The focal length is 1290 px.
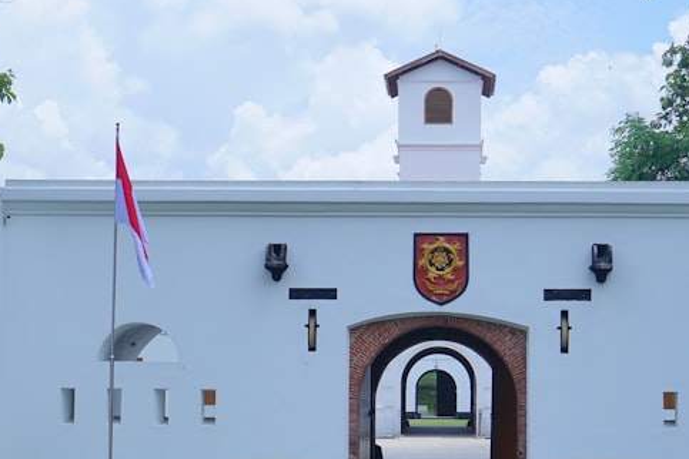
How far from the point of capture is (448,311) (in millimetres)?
21389

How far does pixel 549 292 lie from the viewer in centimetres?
2125

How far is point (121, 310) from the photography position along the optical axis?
71.5ft

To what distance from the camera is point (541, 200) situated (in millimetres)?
21196

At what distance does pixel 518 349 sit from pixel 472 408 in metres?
23.4

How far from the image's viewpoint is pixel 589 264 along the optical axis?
21206 millimetres

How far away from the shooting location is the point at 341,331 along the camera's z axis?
21.4 meters

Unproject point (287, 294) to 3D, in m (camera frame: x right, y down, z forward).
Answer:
(-0.94, 1.08, 21.54)

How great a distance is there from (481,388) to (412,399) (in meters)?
12.1

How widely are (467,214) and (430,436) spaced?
69.9ft

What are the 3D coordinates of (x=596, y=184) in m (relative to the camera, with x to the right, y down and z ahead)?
(4.26, -0.76, 21.50)

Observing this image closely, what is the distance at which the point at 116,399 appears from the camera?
2172 centimetres

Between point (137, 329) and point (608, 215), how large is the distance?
8.98 metres

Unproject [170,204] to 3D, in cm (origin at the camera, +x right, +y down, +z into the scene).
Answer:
(-288, -41, 2174)

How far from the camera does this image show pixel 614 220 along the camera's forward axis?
69.9 ft

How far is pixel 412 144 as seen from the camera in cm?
3366
